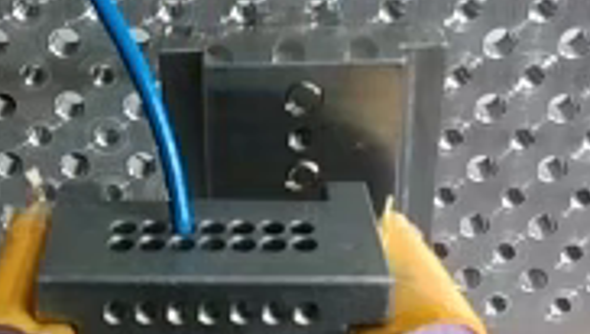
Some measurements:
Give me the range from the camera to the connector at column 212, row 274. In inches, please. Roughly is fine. 4 inches
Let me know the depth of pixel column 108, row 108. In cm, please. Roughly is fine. 28 centimetres
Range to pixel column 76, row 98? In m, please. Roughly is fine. 0.28 metres
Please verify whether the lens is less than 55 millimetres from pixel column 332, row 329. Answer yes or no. no
